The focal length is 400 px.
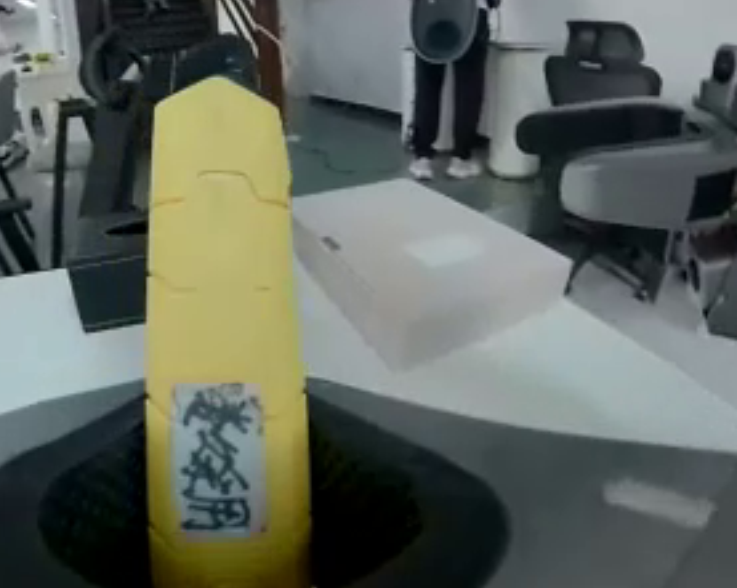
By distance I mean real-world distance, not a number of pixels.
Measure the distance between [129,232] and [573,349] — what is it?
0.498 metres

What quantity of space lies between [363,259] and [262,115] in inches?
14.31

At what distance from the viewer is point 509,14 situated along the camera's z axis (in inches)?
89.06

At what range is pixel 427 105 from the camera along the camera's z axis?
7.125 feet

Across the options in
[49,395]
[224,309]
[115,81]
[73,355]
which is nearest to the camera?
[224,309]

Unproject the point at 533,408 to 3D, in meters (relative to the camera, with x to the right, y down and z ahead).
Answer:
(0.144, 0.101, 0.374)

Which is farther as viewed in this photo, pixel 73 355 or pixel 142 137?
pixel 142 137

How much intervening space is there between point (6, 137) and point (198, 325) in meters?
1.555

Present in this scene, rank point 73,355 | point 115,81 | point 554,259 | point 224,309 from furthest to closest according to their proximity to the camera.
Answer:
point 115,81 → point 554,259 → point 73,355 → point 224,309

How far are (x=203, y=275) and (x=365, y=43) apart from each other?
4.143 m

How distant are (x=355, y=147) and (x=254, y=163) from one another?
2983 mm

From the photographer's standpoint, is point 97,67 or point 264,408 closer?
point 264,408

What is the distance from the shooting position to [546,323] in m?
0.475

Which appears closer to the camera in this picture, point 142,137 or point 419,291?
point 419,291

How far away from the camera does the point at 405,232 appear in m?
0.507

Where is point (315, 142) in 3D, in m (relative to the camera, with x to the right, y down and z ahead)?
(-0.371, -1.171, 2.997)

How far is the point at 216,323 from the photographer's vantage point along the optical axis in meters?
0.073

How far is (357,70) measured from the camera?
3734 millimetres

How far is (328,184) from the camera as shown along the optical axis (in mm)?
2189

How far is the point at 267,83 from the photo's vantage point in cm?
270.3

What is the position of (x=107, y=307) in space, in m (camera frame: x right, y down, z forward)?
(-0.267, 0.027, 0.369)

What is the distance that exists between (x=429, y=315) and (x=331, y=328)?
0.366ft

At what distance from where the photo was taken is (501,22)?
7.650 feet
